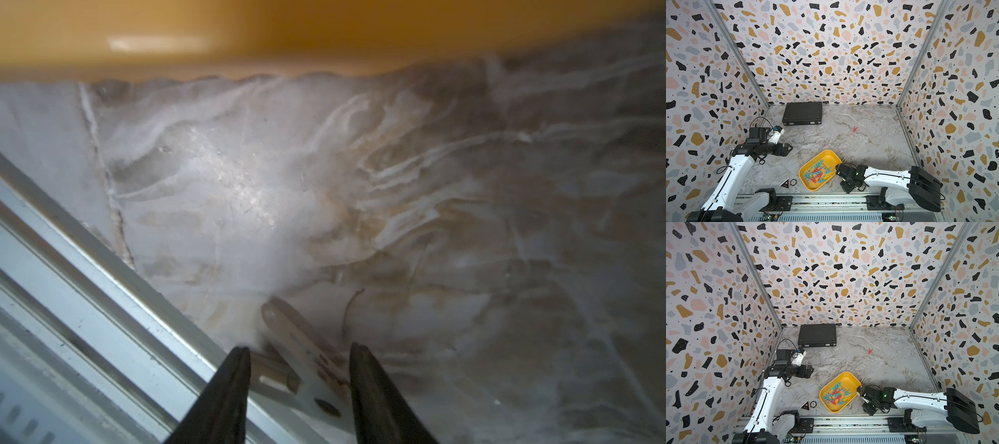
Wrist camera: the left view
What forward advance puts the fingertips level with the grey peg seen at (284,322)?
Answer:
approx. 0.008 m
